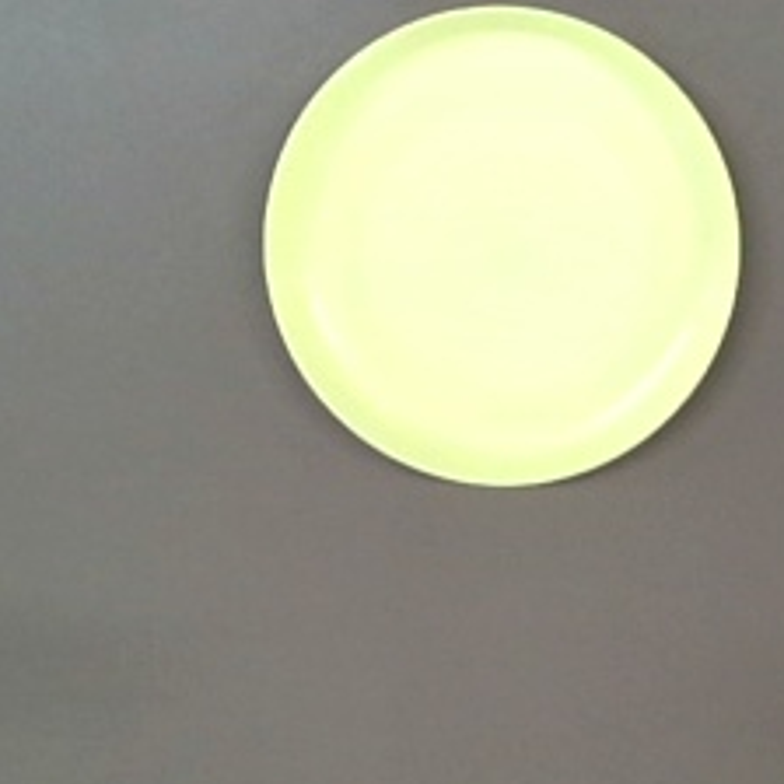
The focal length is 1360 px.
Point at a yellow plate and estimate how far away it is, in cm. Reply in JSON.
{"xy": [502, 246], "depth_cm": 53.9}
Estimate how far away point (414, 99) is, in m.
0.528
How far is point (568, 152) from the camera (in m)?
0.530
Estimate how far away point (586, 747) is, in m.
0.587
